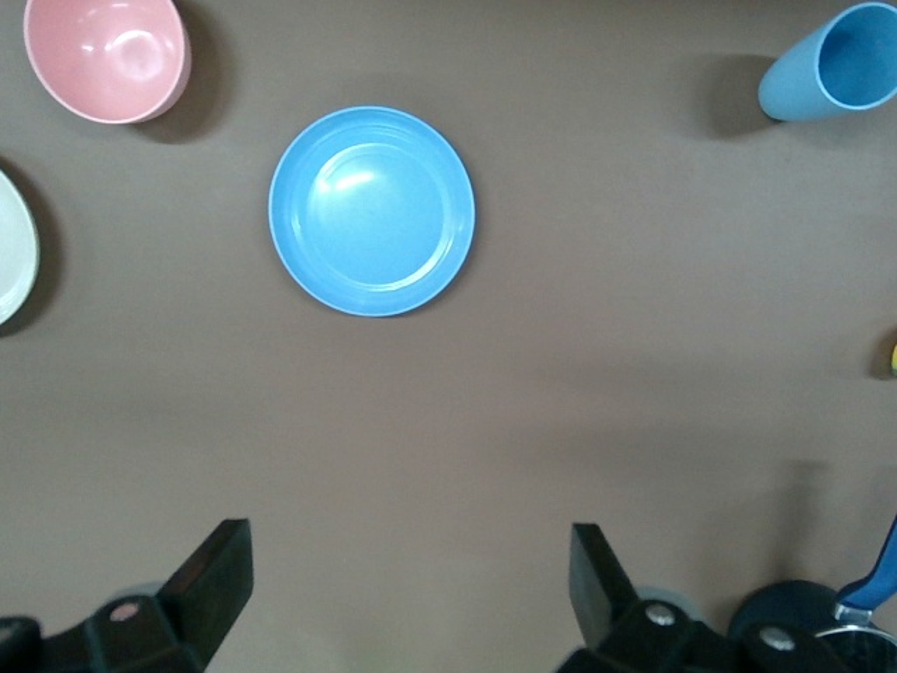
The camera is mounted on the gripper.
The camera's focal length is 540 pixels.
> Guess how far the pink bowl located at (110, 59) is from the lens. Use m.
0.505 m
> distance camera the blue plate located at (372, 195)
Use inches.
21.1 in
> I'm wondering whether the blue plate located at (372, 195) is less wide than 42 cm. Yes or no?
yes
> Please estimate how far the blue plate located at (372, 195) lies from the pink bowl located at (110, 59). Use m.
0.273 m
